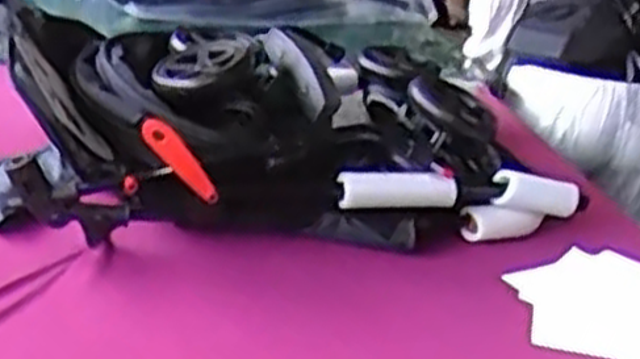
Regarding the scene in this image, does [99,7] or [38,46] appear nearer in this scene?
[38,46]

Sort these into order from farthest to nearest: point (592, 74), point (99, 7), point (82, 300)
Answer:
point (99, 7), point (592, 74), point (82, 300)

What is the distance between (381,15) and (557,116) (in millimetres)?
262

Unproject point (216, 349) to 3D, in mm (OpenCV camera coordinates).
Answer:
(-106, 173, 1034)

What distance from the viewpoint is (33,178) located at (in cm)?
102.4

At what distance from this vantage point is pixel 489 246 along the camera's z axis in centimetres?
110.0

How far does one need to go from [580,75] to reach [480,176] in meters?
0.184

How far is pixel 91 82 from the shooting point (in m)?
1.035

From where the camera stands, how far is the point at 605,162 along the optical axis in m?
1.326

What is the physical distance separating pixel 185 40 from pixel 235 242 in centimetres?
22.4

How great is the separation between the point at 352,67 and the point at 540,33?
0.693ft

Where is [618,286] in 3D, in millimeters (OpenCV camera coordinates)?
(301, 107, 1034)

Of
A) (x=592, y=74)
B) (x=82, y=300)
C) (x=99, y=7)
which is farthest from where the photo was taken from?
(x=99, y=7)

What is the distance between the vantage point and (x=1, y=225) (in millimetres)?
1047

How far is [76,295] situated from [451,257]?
0.393 metres

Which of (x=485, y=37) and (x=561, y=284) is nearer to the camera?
(x=561, y=284)

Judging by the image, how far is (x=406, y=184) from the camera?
1.067m

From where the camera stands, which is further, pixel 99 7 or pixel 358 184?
pixel 99 7

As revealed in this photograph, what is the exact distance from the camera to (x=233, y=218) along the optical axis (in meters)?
1.073

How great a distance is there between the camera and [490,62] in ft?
4.045

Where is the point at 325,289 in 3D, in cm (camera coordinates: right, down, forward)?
(0.5, 11.7, 107.6)

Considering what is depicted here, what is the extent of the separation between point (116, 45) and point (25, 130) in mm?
222

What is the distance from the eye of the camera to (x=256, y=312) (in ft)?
3.497
